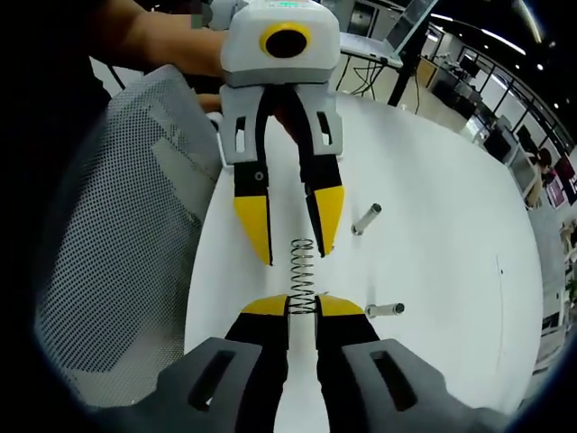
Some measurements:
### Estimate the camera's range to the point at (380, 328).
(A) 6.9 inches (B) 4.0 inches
(A)

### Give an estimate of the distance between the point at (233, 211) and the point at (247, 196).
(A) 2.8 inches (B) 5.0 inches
(B)

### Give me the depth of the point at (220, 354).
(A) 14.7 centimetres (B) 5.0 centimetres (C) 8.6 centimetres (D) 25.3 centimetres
(B)

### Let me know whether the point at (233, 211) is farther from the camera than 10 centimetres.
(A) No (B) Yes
(B)

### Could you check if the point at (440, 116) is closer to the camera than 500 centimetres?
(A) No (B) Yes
(B)

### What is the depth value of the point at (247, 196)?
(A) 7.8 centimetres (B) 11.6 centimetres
(B)

